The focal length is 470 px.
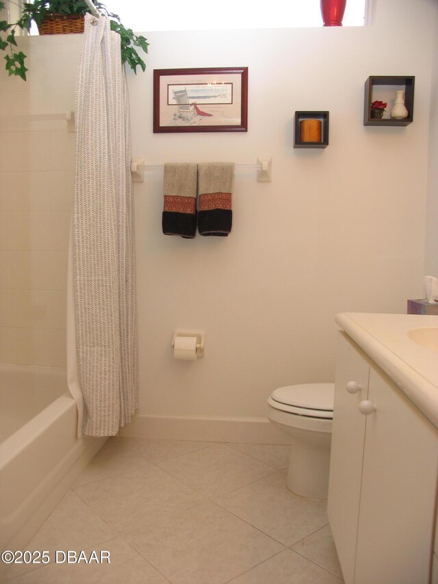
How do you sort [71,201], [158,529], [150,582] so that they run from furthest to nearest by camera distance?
[71,201], [158,529], [150,582]

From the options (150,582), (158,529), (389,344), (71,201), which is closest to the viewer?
(389,344)

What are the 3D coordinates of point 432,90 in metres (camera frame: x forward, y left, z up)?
(2.17, -0.99, 0.94)

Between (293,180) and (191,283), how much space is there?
2.36 ft

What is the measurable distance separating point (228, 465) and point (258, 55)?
1.96m

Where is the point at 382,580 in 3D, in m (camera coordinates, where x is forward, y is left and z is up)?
(0.91, -0.32, -0.56)

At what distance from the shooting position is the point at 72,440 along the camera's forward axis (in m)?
1.94

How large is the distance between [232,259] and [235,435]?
91 cm

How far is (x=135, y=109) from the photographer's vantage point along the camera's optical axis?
2.33m

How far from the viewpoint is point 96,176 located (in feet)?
6.32

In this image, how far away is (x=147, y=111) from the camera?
233 centimetres

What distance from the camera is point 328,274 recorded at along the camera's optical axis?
232 centimetres

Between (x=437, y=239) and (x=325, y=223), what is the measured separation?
51 centimetres

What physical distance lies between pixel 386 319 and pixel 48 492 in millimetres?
1327

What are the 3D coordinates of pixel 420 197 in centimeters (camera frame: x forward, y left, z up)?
(225, -97, 45)

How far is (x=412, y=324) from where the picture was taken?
128 cm

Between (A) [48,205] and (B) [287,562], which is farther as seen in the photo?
(A) [48,205]

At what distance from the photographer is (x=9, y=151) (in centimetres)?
213

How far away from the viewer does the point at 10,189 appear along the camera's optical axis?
2.19 metres

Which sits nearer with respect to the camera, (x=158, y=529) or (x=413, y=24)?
(x=158, y=529)

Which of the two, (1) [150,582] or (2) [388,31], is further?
(2) [388,31]

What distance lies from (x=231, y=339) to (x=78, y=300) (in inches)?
32.3

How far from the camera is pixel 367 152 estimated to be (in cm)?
225
